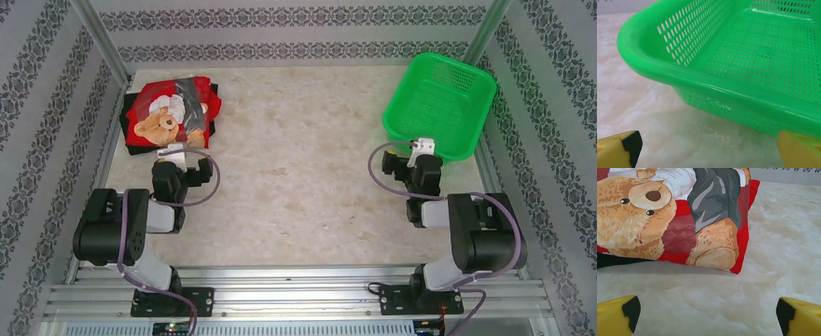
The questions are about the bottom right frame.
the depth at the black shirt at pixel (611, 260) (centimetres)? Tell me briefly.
Approximately 17.7 cm.

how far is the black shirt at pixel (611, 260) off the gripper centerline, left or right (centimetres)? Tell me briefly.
Probably 12.5 cm left.

